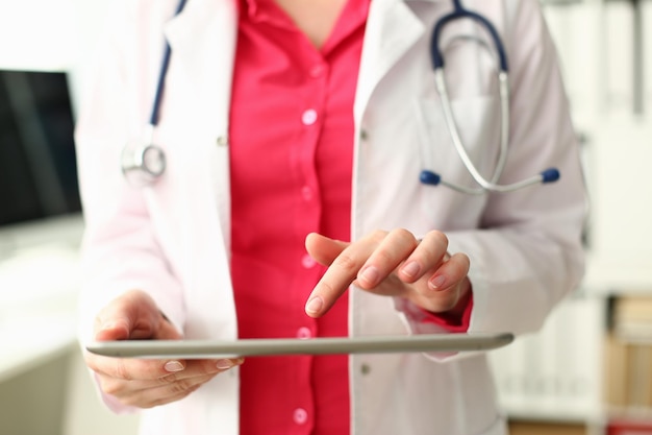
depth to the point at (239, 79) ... 95.5 cm
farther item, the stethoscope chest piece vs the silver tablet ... the stethoscope chest piece
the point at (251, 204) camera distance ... 91.9 cm
